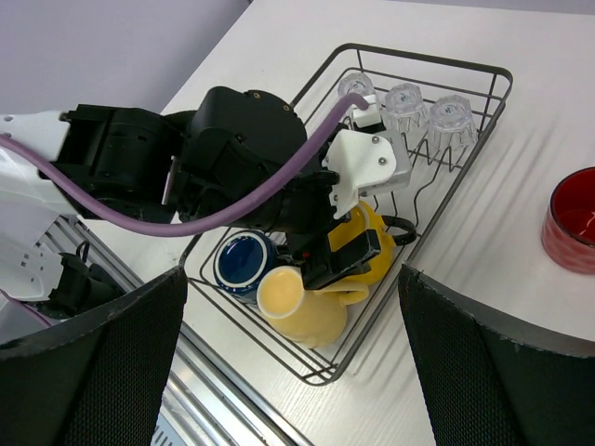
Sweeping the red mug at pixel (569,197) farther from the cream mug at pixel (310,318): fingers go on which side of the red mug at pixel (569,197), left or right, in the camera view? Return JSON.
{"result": "left"}
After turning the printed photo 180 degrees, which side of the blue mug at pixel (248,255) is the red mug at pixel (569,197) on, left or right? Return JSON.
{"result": "left"}
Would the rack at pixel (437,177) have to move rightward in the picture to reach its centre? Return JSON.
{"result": "no"}
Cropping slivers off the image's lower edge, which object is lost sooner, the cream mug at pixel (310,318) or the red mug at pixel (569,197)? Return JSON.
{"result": "the cream mug"}
